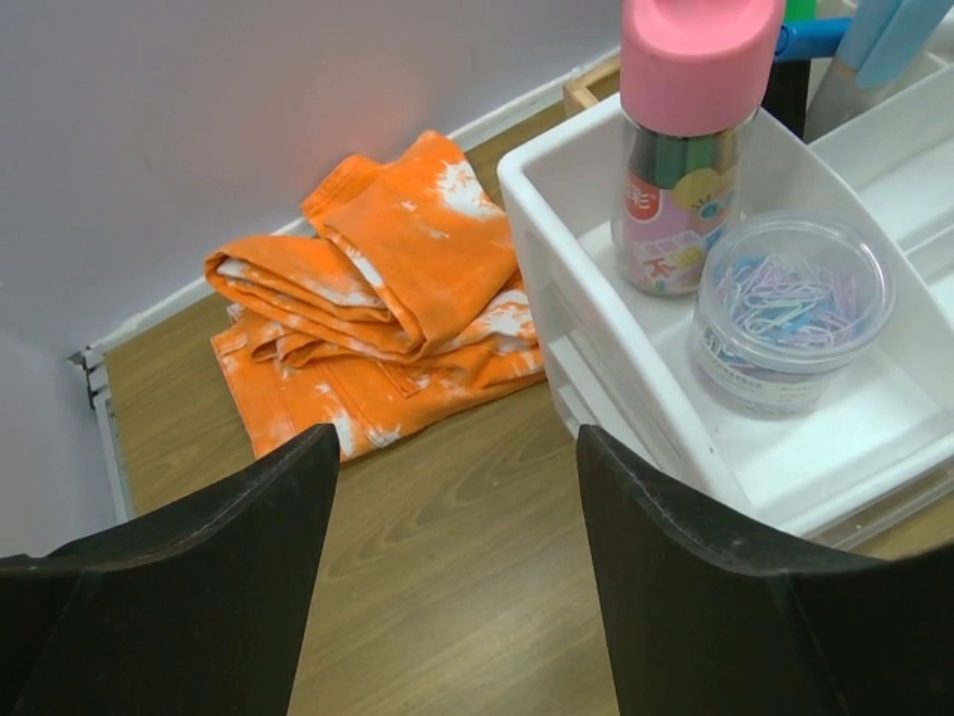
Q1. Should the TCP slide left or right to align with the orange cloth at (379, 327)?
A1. Left.

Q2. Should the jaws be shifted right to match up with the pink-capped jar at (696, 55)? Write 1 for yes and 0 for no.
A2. 1

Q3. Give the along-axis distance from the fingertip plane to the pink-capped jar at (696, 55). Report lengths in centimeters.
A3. 7.7 cm.

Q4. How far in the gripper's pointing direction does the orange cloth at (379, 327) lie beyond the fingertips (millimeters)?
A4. 240 mm.

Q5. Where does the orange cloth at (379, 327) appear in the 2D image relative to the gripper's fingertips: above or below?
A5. Above.

